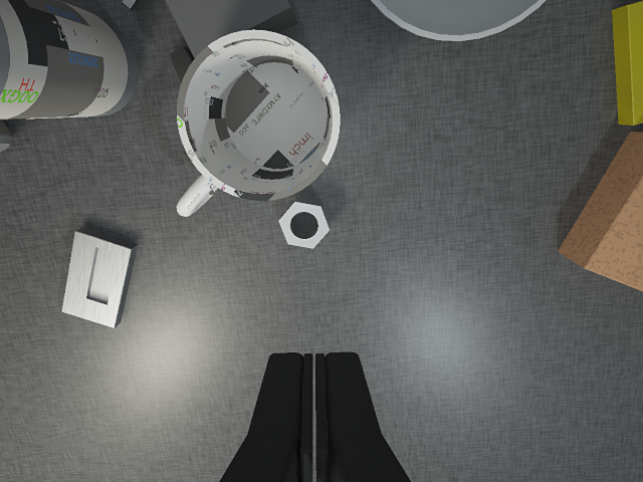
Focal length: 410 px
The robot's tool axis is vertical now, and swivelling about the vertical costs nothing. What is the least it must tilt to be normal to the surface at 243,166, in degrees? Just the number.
85
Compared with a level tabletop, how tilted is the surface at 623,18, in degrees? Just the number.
89
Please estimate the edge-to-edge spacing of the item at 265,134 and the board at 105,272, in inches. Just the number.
2.8
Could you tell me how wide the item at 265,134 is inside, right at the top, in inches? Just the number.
3.1
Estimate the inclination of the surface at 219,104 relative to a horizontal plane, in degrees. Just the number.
85
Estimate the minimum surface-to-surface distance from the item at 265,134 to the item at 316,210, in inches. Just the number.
0.7
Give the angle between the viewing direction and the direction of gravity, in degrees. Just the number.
18
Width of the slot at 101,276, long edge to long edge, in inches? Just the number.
0.7
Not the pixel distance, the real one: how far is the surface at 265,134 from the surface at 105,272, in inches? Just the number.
6.6
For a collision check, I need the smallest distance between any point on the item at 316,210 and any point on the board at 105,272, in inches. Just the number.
4.6
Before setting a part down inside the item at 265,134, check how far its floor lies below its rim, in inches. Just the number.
2.7
